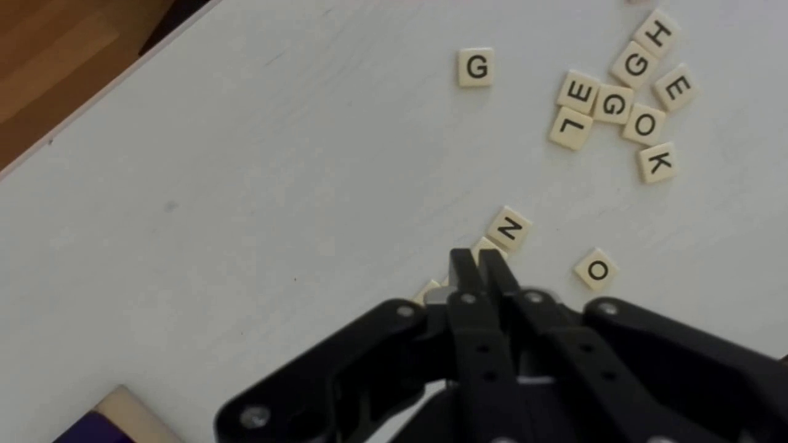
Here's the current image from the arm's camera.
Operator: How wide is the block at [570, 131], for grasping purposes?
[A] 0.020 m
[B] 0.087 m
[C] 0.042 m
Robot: A
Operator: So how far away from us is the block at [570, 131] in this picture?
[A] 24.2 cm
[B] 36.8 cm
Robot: A
